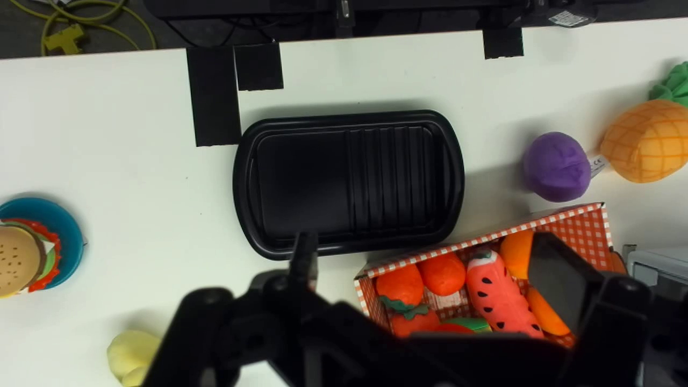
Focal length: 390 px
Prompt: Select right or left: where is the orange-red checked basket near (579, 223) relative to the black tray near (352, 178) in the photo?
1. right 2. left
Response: 1

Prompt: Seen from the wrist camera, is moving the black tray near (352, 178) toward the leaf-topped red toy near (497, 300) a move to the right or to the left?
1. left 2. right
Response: 2

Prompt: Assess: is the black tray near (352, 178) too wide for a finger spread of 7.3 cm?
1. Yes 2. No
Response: 1

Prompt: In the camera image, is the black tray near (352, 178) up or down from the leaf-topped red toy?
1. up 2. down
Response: 1

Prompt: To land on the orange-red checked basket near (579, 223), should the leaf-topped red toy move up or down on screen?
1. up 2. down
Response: 1

